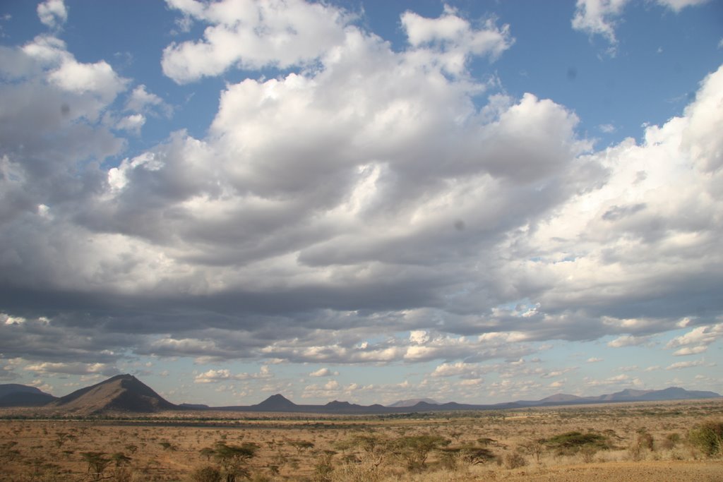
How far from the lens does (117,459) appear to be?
4238cm

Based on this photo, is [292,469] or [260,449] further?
[260,449]

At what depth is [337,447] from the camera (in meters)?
37.6

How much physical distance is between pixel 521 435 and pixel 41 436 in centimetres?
6674

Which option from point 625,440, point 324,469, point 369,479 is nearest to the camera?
point 369,479

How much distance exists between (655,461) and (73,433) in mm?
79237

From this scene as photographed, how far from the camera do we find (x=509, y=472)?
28438mm

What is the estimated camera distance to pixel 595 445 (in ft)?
129

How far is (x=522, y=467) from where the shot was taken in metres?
35.1

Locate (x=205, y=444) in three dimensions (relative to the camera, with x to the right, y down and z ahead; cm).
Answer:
(-2090, 2717, 6981)

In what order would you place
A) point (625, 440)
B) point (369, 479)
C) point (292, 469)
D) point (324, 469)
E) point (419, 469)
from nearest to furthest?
point (369, 479) → point (324, 469) → point (419, 469) → point (292, 469) → point (625, 440)

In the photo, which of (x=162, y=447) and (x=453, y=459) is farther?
(x=162, y=447)

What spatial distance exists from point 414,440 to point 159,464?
26.6 metres

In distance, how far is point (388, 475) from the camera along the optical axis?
108 feet

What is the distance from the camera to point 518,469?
31391mm

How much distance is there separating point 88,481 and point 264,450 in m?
27.3

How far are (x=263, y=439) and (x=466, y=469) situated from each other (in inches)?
1975

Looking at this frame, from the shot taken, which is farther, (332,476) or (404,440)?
(404,440)

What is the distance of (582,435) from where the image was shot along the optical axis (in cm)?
4162

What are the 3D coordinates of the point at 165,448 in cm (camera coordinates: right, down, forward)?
(-2372, 2513, 6325)

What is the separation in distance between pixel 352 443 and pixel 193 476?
34.7 feet

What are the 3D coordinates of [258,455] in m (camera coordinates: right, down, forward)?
(-11.29, 23.60, 57.44)

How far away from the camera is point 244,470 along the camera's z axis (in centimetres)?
4034
